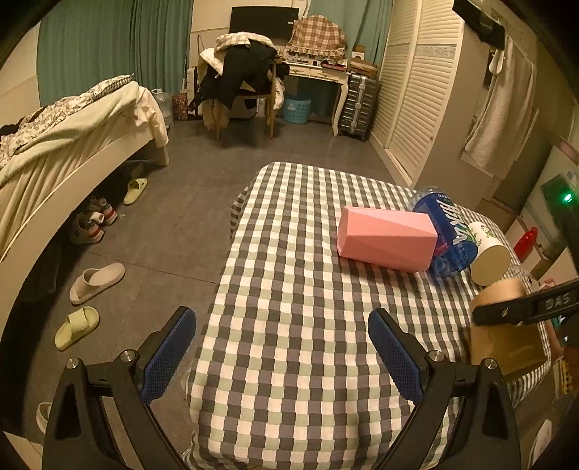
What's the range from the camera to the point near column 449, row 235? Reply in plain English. The distance between the camera and the point near column 449, row 235 comes out to 0.190m.
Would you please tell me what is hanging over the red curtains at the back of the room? The curtains are green, not red.
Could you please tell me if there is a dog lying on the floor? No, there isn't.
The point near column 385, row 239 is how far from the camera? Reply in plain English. The point near column 385, row 239 is at a depth of 0.188m.
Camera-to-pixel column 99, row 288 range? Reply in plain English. Seen from the camera, pixel column 99, row 288 lies at a depth of 0.643m.
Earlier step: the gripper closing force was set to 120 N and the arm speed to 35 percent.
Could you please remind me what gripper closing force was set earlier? It was 120 N.
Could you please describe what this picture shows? A robot gripper is over a table with a checked cloth holding a pink block, a blue can and other items, in a room with a bed, a desk and shoes on the floor.
